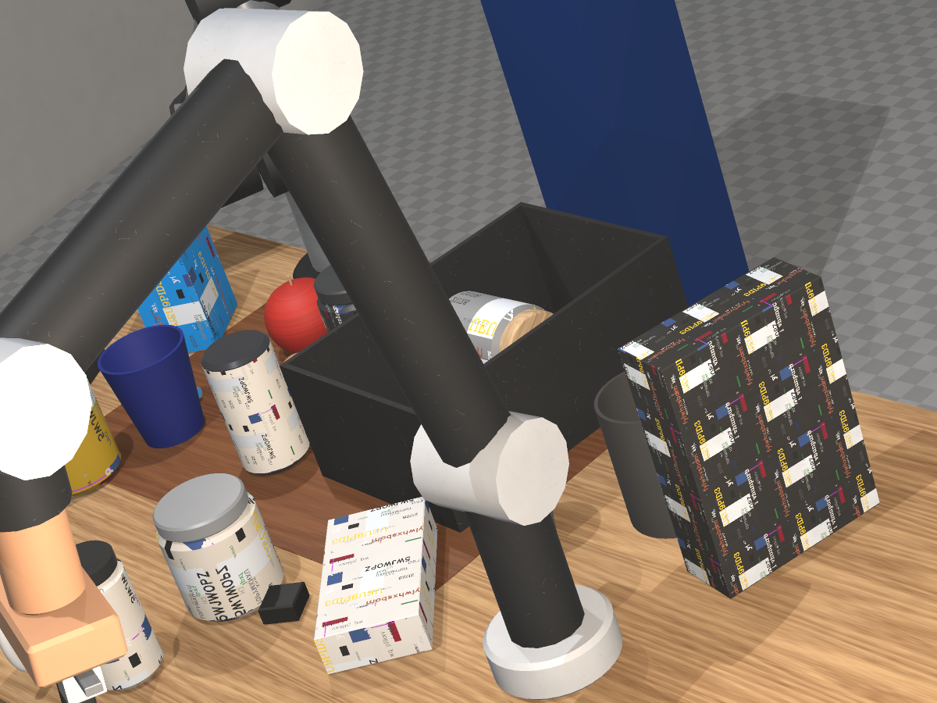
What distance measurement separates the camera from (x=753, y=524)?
176.6 cm

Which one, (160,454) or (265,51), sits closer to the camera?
(265,51)

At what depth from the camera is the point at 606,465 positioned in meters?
1.99

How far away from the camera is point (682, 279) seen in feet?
11.60

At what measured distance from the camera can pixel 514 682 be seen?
173.8 cm

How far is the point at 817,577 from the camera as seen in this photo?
1768 mm

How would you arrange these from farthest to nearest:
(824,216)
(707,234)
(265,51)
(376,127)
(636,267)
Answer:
1. (376,127)
2. (824,216)
3. (707,234)
4. (636,267)
5. (265,51)

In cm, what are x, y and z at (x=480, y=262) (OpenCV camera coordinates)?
(1.1, -8.3, 218.0)

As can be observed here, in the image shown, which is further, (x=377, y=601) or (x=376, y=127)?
(x=376, y=127)

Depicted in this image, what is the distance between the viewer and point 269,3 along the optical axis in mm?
2325

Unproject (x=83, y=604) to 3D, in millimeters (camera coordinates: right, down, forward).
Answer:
(-229, 150, 1393)

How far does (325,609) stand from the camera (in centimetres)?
186.2

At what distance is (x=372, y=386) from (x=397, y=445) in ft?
0.54

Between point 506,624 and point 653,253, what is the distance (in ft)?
1.44

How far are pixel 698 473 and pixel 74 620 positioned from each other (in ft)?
1.76

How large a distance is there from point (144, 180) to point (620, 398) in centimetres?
59.9

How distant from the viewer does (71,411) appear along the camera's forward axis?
1.34 metres
